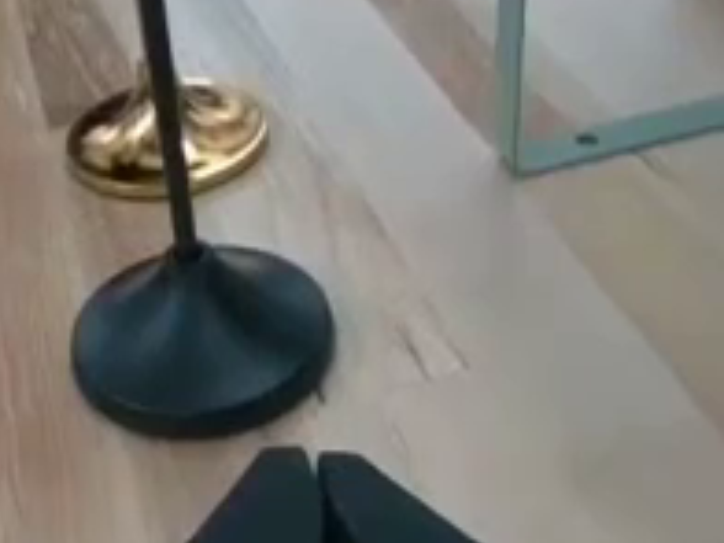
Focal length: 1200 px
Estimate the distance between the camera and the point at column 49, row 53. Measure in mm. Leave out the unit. 448
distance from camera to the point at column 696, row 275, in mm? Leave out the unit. 329
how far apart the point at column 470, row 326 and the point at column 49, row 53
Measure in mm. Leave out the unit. 220
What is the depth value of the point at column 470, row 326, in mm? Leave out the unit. 315
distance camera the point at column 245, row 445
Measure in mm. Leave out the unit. 283
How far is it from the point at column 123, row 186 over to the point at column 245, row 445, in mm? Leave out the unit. 117
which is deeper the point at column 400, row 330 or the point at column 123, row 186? point at column 123, row 186
